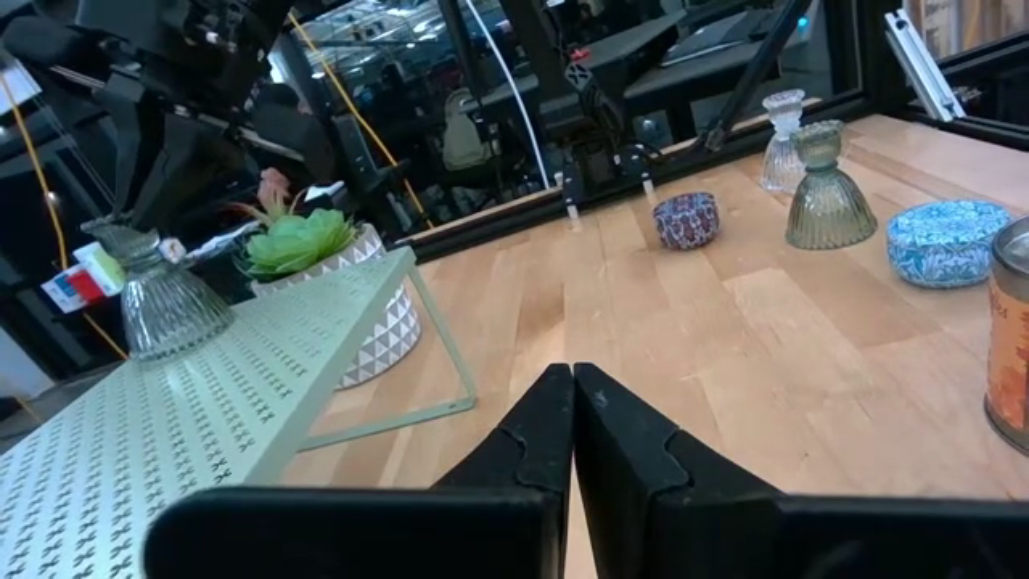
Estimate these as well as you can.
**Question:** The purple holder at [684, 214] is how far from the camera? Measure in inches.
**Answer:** Roughly 20.1 in from the viewpoint.

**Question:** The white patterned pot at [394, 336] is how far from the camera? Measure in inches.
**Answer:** Roughly 21.0 in from the viewpoint.

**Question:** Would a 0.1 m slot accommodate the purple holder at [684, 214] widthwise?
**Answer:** Yes

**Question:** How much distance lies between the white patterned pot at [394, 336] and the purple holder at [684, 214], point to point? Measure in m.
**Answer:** It comes to 0.314 m.

